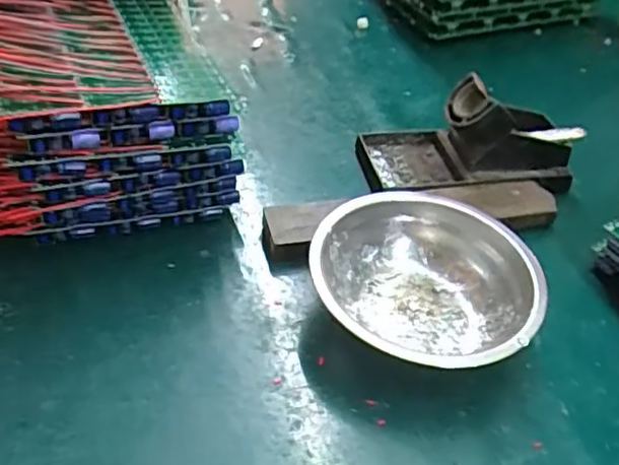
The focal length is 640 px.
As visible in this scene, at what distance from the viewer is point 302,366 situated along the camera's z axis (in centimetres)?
34.9

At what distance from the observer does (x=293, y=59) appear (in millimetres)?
590

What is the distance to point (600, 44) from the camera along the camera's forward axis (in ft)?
2.22

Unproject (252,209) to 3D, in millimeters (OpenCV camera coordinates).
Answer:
(-39, -16, 437)

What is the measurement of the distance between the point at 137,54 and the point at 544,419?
29.9 cm

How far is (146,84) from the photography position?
0.35 metres

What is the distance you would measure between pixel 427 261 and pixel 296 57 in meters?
0.27

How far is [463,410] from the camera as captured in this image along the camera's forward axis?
1.100 ft

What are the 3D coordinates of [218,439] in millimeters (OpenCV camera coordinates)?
(-44, 100, 310)

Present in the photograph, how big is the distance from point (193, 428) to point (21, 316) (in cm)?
11.9

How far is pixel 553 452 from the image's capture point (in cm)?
32.3

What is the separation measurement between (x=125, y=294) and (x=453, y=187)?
0.758 ft

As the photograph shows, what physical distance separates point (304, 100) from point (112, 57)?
20.9 centimetres

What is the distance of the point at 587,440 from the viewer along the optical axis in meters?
0.33

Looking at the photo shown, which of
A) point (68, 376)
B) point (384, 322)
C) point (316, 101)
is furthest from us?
point (316, 101)

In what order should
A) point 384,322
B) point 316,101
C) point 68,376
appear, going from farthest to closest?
point 316,101 > point 384,322 > point 68,376

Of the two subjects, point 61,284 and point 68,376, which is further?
point 61,284

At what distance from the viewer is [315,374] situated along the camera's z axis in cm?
34.4

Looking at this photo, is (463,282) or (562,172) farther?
(562,172)

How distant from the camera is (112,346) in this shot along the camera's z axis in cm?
34.3

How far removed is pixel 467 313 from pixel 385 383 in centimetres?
7.8

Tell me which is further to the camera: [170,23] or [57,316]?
[170,23]

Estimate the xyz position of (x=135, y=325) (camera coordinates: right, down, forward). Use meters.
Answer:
(-0.097, 0.052, 0.356)
